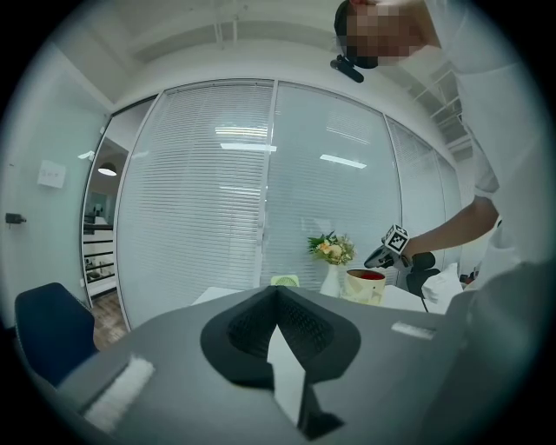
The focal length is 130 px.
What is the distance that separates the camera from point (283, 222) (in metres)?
0.710

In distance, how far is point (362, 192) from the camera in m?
0.766

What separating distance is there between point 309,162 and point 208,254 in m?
0.785

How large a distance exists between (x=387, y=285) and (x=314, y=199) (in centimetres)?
81.1

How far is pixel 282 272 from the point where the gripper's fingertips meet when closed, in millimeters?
625

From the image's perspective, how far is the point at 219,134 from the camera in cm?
69.6

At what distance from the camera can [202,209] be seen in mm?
661

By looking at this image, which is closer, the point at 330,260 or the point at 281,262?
the point at 330,260

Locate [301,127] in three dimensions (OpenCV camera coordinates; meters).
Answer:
(0.156, -0.630, 0.755)

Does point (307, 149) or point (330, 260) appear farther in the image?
point (307, 149)

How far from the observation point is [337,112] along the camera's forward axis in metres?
0.794

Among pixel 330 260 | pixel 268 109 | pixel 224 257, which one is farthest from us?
pixel 268 109

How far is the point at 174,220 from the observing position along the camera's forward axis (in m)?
0.635

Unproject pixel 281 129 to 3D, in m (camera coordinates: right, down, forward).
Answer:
(0.023, -0.591, 0.741)

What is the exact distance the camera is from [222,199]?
67.7 cm

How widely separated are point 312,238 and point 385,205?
25.25 inches

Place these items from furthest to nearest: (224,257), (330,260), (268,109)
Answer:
(268,109), (224,257), (330,260)

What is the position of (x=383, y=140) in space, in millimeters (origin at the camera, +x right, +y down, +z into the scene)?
(897, -693, 823)

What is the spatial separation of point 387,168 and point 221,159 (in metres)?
1.192

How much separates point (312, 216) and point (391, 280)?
2.631 feet

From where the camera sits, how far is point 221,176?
2.244 feet

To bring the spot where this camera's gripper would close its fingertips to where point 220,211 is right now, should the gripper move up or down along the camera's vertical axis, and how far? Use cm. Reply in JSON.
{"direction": "up", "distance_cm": 11.0}

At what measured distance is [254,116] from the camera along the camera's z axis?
729 millimetres

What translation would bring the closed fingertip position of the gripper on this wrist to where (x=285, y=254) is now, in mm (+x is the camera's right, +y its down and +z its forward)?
(35, 122, 591)

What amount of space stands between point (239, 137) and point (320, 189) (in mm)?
583

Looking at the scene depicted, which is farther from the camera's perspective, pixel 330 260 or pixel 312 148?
pixel 312 148

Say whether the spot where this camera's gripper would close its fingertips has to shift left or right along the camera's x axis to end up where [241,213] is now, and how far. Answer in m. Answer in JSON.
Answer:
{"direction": "left", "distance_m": 0.197}
